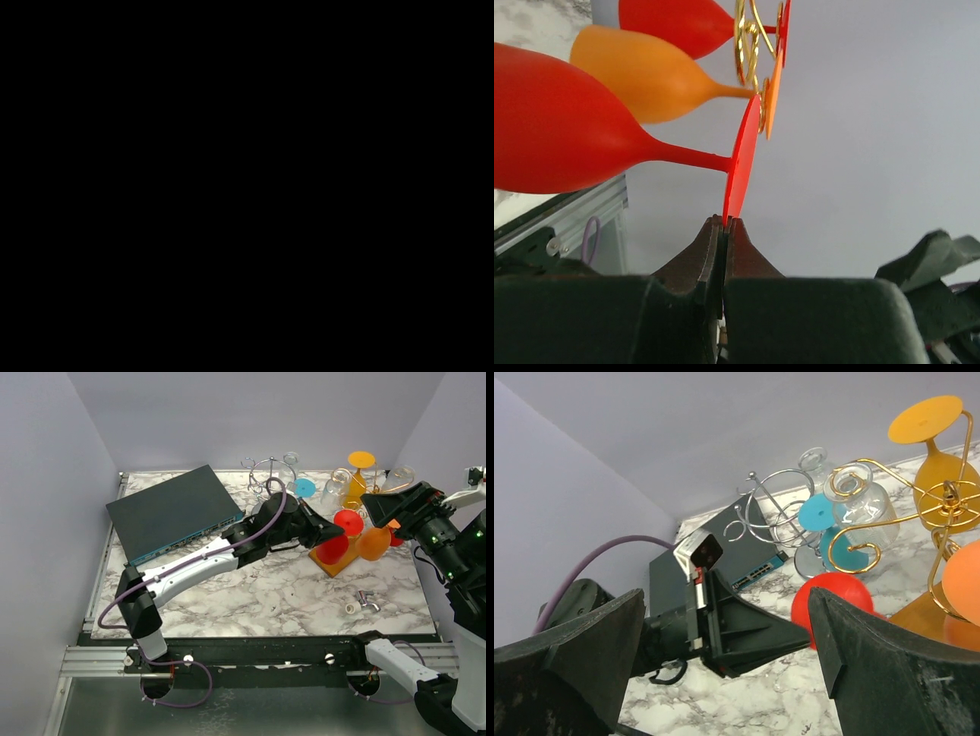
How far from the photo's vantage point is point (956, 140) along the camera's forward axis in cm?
46.9

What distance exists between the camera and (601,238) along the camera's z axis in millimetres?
620

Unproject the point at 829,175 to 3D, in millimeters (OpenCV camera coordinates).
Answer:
(164, -20, 545)

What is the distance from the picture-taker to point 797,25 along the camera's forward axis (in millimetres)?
461

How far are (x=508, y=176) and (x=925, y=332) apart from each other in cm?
27.1

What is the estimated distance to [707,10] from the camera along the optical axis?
296mm

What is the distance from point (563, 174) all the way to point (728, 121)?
0.449 m

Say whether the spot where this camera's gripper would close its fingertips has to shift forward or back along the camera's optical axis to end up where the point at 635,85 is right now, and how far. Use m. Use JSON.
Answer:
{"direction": "forward", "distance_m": 0.093}

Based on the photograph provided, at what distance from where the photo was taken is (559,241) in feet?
1.617

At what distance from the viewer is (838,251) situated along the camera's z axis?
606 millimetres

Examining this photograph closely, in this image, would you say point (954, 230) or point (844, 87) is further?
point (954, 230)

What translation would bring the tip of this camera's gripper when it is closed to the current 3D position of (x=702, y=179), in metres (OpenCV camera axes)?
(-0.069, -0.032, 0.465)

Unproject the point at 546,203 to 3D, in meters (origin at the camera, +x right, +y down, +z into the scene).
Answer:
(-0.307, 0.028, 0.468)

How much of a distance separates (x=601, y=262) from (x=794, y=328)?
68.9 cm

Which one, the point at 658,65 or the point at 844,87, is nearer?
the point at 658,65

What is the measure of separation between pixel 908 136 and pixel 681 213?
0.467 meters

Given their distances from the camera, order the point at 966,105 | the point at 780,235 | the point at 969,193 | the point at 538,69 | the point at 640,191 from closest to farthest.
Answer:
the point at 538,69 < the point at 966,105 < the point at 969,193 < the point at 780,235 < the point at 640,191

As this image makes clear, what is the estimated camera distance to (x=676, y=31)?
0.296 metres

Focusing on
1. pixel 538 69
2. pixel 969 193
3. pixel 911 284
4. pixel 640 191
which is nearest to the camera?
pixel 538 69

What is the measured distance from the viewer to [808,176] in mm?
557

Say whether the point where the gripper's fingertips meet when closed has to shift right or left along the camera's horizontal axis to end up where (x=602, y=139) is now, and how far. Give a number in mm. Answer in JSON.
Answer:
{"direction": "left", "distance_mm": 48}

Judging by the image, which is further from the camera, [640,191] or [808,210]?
[640,191]

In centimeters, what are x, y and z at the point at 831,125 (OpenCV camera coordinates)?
(15.8, -10.3, 50.8)

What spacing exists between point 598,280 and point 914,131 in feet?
1.799

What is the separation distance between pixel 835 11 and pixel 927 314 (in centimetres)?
42.0

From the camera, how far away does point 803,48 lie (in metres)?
0.471

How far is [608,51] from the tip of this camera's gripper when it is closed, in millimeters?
188
